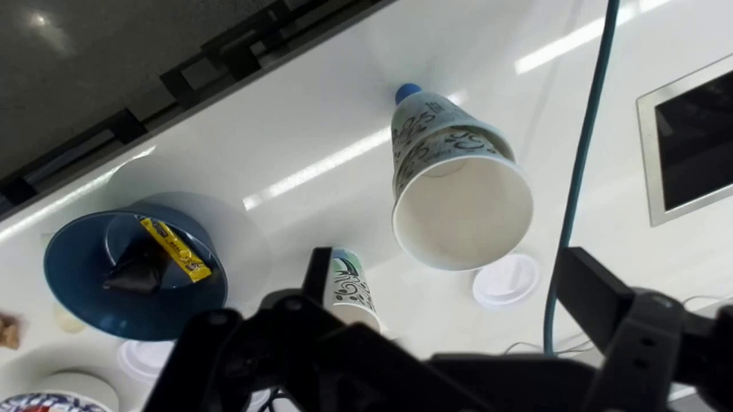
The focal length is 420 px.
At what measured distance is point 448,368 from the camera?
0.296 feet

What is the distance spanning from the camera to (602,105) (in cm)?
45.0

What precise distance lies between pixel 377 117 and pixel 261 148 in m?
0.125

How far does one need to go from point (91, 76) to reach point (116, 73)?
7.1 cm

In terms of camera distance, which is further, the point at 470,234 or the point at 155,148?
the point at 155,148

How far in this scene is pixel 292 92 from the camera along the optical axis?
413 mm

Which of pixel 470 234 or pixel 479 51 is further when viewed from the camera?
pixel 479 51

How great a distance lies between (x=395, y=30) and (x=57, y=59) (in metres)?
1.196

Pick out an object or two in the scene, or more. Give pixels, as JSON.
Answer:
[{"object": "cable", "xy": [584, 142]}]

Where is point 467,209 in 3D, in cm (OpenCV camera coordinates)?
(7.3, 0.0, 31.3)

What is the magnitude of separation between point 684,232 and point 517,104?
12.53 inches

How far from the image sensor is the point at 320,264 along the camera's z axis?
0.140 meters

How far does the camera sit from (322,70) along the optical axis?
404mm

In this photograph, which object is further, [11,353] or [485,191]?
[11,353]

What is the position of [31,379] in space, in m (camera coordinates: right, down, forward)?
(-0.470, 0.238, 0.586)

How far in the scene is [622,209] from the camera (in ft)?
1.725

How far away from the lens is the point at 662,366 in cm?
8.4

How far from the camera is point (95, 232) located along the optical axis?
0.453 m
